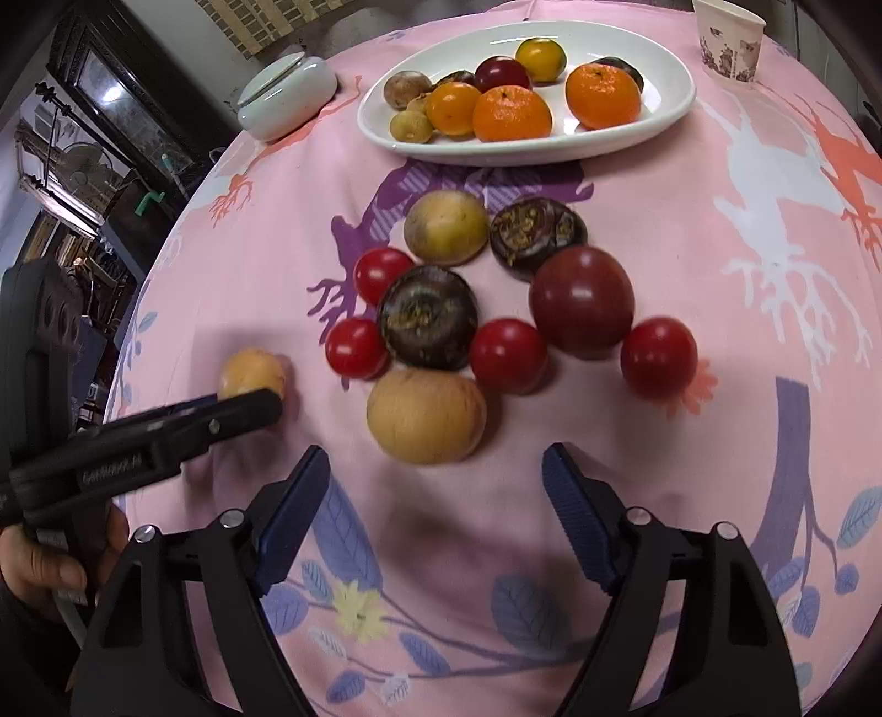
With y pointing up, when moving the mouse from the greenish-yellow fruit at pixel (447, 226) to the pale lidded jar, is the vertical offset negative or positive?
Positive.

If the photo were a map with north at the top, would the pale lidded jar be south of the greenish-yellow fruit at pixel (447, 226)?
No.

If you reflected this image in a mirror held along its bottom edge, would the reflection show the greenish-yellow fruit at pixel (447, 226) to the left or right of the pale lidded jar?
Right.

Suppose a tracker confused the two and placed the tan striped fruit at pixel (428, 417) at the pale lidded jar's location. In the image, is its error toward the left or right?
Left.

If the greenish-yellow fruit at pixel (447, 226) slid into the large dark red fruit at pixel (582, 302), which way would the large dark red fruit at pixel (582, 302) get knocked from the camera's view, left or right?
Right.

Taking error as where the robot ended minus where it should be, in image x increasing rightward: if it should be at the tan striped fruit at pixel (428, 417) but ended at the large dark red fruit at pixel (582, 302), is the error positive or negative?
Positive.

